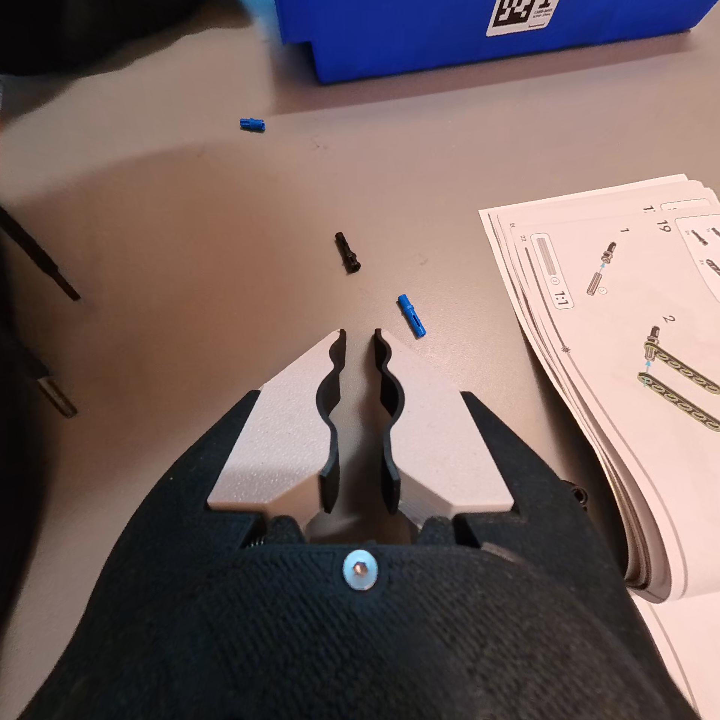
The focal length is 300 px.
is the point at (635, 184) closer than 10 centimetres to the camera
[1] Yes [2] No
2

